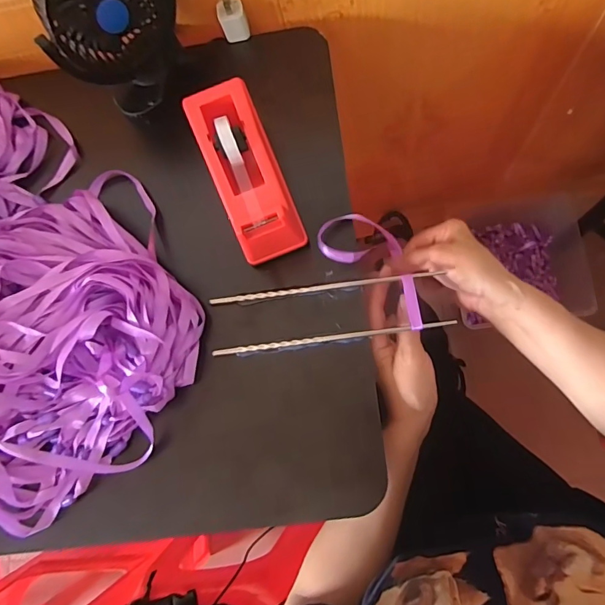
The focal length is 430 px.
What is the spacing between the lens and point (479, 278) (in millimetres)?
380

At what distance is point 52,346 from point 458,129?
725 mm

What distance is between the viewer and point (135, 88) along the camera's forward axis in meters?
0.482

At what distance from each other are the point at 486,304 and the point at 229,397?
254 mm

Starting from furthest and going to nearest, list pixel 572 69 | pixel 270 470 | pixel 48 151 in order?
pixel 572 69 > pixel 48 151 > pixel 270 470

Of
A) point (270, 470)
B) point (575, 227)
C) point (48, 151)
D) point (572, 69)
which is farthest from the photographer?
point (575, 227)

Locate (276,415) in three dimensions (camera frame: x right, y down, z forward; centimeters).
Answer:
(-2.1, 10.0, 38.3)

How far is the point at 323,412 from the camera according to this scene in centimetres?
37.8

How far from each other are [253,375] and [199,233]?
6.43 inches

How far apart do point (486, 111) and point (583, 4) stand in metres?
0.234

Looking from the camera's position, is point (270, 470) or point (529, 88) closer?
point (270, 470)

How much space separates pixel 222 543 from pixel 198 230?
3.234 ft

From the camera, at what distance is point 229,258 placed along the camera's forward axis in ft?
1.466

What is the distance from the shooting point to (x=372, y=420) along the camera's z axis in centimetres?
37.4

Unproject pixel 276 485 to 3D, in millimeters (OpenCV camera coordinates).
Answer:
(-20, 154, 366)

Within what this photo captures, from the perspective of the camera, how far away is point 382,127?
2.345 feet

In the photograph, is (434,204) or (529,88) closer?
(529,88)

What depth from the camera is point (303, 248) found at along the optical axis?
1.406 ft

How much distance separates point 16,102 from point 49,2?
7.06 inches

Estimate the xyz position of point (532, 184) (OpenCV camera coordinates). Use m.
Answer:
(0.523, -0.267, 0.935)

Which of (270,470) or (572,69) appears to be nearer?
(270,470)

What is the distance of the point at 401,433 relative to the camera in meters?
0.391

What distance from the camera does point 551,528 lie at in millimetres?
307
